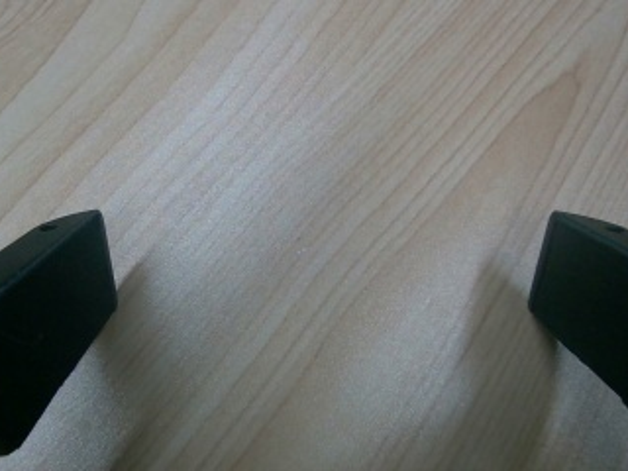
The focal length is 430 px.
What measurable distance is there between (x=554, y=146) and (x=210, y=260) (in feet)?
0.307

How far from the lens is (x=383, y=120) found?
0.115 m

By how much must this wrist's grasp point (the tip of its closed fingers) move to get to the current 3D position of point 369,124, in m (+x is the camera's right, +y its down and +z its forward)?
(0.011, -0.032, 0.003)

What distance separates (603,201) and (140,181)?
0.380 ft

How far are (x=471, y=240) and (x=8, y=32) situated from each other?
14.4 centimetres

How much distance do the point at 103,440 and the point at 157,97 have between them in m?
0.085

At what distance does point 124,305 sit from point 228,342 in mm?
25

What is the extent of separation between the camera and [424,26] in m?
0.130

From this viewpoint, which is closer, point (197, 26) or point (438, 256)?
point (438, 256)

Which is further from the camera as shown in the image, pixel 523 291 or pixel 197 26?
pixel 197 26

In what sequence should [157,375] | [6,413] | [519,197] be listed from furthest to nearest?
[519,197] → [157,375] → [6,413]

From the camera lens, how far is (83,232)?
0.072 m

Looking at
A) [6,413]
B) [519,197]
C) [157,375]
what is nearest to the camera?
[6,413]

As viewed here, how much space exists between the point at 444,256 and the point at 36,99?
0.379 ft

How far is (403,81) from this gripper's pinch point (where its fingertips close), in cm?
5.1

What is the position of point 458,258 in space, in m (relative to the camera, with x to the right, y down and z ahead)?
(0.034, 0.005, 0.101)

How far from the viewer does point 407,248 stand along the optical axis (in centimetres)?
10.1

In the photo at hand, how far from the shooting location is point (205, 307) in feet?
0.307

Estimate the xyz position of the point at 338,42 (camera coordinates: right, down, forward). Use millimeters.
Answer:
(7, -57, 126)

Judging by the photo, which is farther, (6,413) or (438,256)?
(438,256)

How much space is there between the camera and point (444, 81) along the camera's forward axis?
12.2cm

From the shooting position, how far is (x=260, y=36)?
125 millimetres

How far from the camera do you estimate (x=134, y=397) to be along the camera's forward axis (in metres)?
0.086

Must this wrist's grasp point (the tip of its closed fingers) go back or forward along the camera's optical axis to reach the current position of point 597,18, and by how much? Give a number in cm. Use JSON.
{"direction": "forward", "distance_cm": 2.3}

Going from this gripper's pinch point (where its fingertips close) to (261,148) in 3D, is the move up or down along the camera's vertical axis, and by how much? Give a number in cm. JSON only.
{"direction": "up", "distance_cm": 2.5}

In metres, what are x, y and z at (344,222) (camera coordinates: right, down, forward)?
(0.007, -0.003, 0.103)

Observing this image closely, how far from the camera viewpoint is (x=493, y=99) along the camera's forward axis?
120mm
